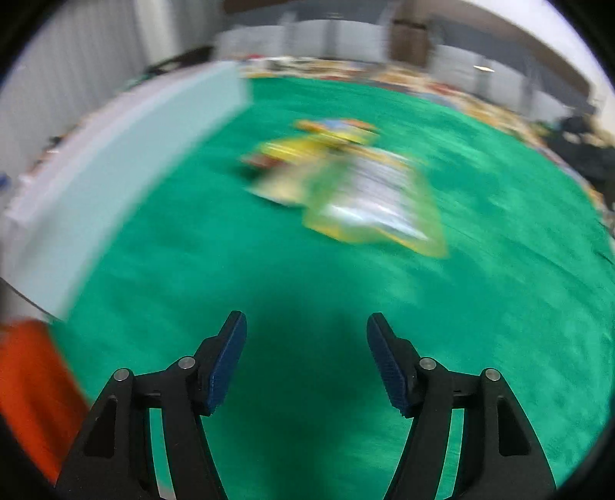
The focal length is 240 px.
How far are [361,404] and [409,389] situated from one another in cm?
7.2

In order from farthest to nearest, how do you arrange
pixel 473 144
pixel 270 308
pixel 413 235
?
pixel 473 144, pixel 413 235, pixel 270 308

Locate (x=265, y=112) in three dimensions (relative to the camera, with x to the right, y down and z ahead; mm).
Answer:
(-64, -240, 346)

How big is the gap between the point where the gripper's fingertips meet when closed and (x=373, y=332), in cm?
4.2

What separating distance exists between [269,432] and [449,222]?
0.225 meters

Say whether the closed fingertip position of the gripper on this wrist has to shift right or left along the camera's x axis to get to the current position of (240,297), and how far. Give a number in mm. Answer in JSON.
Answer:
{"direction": "left", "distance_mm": 46}

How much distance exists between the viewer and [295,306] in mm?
159

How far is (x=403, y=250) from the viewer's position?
0.588 feet

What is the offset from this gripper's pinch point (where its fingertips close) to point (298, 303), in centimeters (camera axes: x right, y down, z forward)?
(-0.5, -0.3, 3.1)

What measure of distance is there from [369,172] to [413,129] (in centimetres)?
16.4

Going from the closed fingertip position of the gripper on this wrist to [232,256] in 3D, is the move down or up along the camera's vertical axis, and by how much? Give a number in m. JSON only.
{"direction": "up", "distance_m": 0.035}

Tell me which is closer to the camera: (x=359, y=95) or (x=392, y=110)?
(x=392, y=110)

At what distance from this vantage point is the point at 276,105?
36.3 centimetres

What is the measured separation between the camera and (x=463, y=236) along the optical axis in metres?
0.184

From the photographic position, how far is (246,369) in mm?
135

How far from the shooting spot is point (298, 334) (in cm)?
14.8

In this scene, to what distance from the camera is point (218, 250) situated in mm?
189

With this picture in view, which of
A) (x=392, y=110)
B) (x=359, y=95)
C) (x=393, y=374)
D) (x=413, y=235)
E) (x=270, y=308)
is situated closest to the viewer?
(x=393, y=374)

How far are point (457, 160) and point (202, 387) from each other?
351 mm

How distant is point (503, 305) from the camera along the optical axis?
0.468ft

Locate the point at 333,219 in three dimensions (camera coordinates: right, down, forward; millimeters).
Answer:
(24, -29, 194)

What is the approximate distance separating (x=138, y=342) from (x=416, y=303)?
0.213 meters

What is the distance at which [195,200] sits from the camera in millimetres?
228

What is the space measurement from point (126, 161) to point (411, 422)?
14.89 inches

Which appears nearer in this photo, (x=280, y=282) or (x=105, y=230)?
(x=280, y=282)

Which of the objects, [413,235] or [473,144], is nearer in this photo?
[413,235]

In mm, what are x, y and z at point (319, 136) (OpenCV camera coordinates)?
(19, -140, 258)
